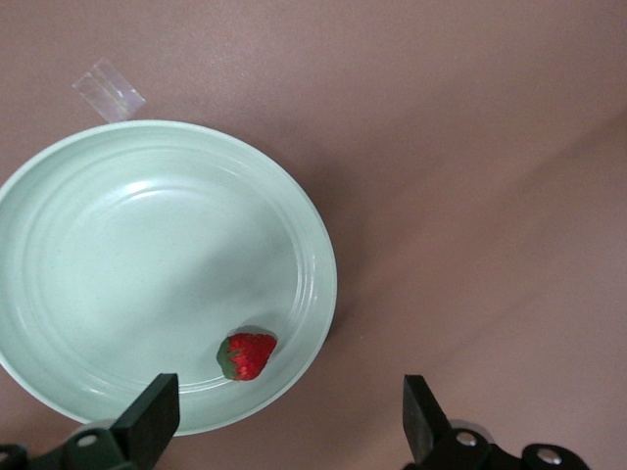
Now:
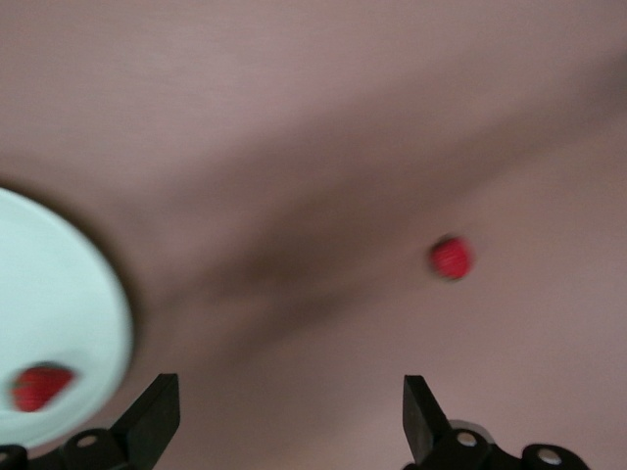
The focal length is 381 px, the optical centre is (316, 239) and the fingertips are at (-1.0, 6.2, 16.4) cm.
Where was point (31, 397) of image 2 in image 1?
[247, 364]
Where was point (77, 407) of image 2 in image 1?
[286, 374]
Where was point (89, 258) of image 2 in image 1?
[307, 205]
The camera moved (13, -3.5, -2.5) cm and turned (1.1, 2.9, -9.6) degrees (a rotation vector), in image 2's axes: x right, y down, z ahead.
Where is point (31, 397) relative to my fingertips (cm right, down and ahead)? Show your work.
In image 1: (247, 364)
Lens distortion: small
With the camera's turn undone = (247, 364) rotated by (-1.1, -2.9, 9.6) degrees = (206, 359)
Shift in x = 206 - 31 = 175 px
Pixels from centre = 206 - 316 = -110 px
Depth = (focal length * move right - pixels from centre * move ahead) / shift = (381 * 13 - (-110) * (-2.5)) / 175 = (4953 - 275) / 175 = 4678 / 175 = 26.7 cm
Right of the camera: about -20.2 cm
Down from the camera: about 11.2 cm
Offset = (right, down, depth) - fingertips = (-20.2, 11.2, 26.7) - (-1.0, 6.2, 16.4) = (-19.2, 5.0, 10.3) cm
Between the fingers? no
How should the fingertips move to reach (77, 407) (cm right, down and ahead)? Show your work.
In image 1: (286, 374)
Lens distortion: small
With the camera's turn undone = (286, 374) rotated by (-1.1, -2.9, 9.6) degrees = (243, 375)
Shift in x = 243 - 77 = 166 px
Pixels from centre = 243 - 316 = -73 px
Depth = (focal length * move right - pixels from centre * move ahead) / shift = (381 * 13 - (-73) * (-2.5)) / 166 = (4953 - 182.5) / 166 = 4770.5 / 166 = 28.7 cm
Right of the camera: about -18.2 cm
Down from the camera: about 12.9 cm
Offset = (right, down, depth) - fingertips = (-18.2, 12.9, 28.7) - (-1.0, 6.2, 16.4) = (-17.2, 6.7, 12.3) cm
Between the fingers? no
